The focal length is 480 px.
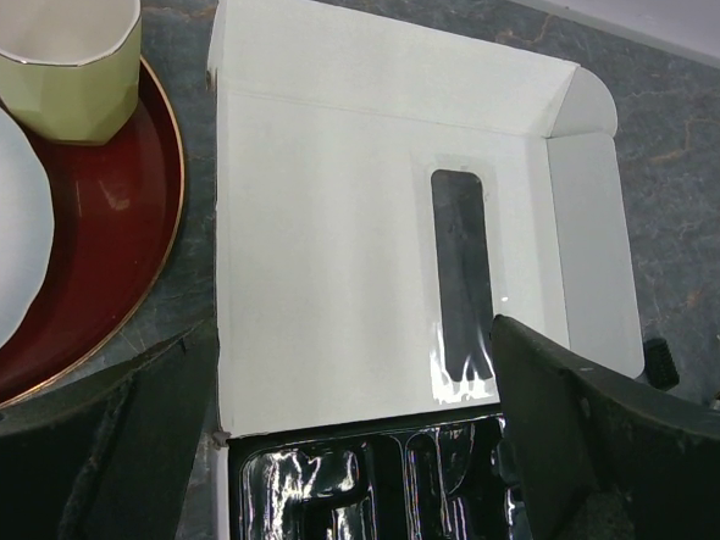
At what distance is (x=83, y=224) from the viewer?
309mm

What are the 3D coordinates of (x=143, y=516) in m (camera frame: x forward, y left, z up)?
(0.097, 0.044, -0.050)

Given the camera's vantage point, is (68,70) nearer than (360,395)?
Yes

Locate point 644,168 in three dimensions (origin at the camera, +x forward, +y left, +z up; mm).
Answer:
(556, -334, 119)

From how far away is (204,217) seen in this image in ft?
1.132

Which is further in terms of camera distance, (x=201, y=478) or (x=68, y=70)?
(x=201, y=478)

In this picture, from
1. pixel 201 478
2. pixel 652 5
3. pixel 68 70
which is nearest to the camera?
pixel 68 70

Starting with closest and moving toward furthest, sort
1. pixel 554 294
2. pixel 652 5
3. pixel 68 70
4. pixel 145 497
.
pixel 145 497 → pixel 68 70 → pixel 554 294 → pixel 652 5

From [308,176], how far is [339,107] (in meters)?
0.057

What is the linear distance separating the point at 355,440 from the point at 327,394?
4.8 cm

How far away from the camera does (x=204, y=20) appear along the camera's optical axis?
0.379 meters

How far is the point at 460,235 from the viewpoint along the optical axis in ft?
1.135

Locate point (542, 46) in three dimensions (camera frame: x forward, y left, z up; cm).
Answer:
(53.1, -20.4, 25.0)

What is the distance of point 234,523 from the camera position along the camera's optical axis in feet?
0.855

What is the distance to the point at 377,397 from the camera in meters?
0.299

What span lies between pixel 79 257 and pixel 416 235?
22.1 cm

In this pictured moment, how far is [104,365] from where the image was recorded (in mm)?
300

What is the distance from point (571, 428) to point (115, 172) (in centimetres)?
32.5

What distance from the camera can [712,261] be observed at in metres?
0.567

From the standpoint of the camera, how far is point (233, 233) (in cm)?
28.0

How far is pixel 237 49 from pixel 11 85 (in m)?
0.119

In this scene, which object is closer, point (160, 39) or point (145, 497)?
point (145, 497)

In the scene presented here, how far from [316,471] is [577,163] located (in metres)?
0.295
